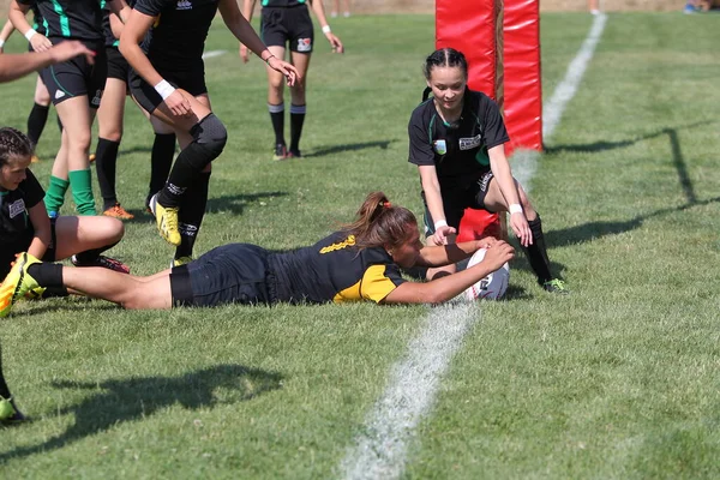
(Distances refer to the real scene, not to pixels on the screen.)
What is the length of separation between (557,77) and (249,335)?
990 inches

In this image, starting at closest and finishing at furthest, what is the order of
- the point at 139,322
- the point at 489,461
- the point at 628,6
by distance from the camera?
the point at 489,461 → the point at 139,322 → the point at 628,6

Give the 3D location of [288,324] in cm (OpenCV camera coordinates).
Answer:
(-34, 40, 1045)

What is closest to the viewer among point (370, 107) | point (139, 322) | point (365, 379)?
point (365, 379)

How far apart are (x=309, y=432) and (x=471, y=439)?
0.58 meters

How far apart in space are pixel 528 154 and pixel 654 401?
42.1 feet

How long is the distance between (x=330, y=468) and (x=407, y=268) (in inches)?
183

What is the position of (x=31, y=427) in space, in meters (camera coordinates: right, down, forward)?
(-1.19, 0.68, 7.91)

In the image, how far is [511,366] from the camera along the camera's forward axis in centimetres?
927

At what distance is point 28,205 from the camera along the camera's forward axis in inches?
441

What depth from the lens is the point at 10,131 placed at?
10.6m

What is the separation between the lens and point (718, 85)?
107 ft

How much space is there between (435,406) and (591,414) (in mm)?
617

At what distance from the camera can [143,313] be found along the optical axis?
1081 cm

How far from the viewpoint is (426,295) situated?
1081 centimetres

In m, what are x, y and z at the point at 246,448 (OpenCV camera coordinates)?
(-0.39, 0.72, 7.50)

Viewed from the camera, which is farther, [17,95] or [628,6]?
[628,6]

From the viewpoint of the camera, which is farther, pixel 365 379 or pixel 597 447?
pixel 365 379

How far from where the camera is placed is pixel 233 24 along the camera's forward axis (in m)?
13.4

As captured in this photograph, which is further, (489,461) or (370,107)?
(370,107)

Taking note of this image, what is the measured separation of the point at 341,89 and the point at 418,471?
87.6 ft

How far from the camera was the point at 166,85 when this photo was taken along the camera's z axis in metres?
12.0

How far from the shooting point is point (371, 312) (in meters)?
10.8
